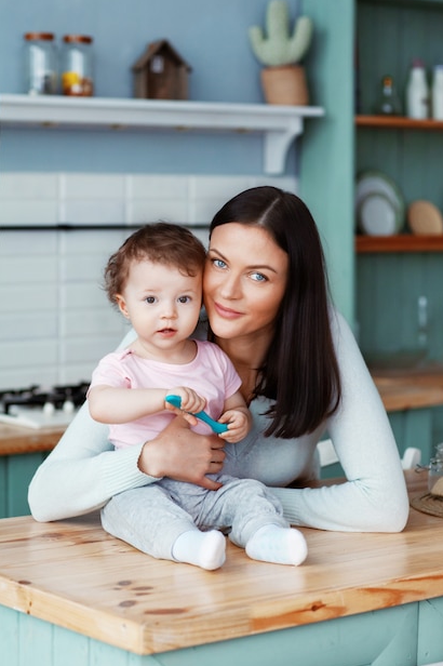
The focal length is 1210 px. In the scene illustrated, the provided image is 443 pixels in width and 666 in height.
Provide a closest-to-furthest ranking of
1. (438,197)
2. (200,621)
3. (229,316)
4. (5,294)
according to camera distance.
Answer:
(200,621)
(229,316)
(5,294)
(438,197)

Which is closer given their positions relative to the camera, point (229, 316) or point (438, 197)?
point (229, 316)

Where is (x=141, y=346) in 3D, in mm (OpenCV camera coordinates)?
(-133, 22, 2000)

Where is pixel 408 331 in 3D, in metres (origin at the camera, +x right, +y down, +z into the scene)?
(0.79, -0.01, 5.11)

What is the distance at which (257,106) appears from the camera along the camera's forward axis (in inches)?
169

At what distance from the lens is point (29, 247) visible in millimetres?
4036

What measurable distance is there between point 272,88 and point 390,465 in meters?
2.66

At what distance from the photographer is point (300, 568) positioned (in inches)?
70.0

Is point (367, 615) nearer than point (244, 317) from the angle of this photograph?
Yes

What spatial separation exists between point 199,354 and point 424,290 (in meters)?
3.25

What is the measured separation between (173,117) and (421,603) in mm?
2687

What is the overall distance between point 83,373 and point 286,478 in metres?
2.02

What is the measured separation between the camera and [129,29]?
422 centimetres

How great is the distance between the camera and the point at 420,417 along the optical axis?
4116 mm

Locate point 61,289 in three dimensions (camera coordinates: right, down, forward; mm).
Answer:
(-545, -149, 4126)

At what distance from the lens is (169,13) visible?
432 cm

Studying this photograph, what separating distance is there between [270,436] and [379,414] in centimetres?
21

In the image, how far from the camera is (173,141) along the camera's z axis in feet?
14.4

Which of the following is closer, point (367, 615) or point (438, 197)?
point (367, 615)

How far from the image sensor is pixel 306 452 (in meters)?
2.28

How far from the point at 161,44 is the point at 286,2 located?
2.24ft

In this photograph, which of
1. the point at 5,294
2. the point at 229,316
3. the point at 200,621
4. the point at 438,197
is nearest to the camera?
the point at 200,621

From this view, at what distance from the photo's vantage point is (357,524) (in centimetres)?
206
